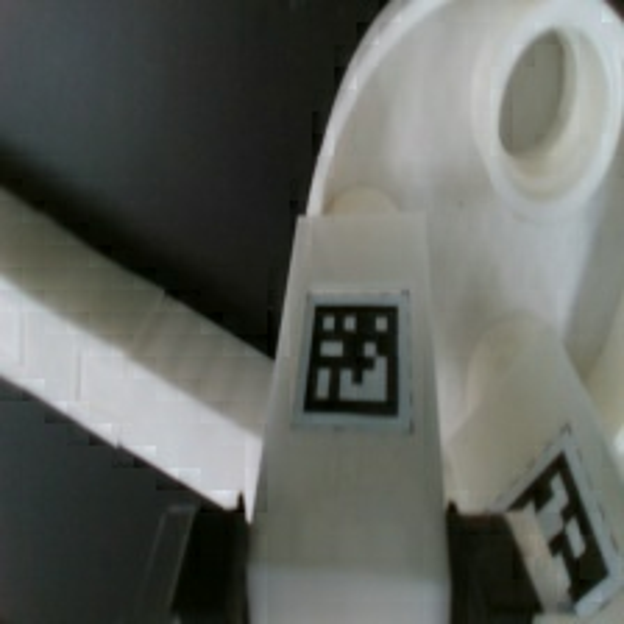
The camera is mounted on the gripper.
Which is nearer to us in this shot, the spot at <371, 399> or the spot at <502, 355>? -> spot at <371, 399>
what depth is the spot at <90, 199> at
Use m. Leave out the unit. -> 0.165
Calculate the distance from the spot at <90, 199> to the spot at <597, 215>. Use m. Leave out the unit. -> 0.174
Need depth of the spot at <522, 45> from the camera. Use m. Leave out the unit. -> 0.123
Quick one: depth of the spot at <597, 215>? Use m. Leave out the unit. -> 0.137
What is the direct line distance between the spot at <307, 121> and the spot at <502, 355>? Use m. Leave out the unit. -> 0.077
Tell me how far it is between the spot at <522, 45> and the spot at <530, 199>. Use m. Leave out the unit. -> 0.025
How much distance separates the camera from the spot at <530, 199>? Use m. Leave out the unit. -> 0.131
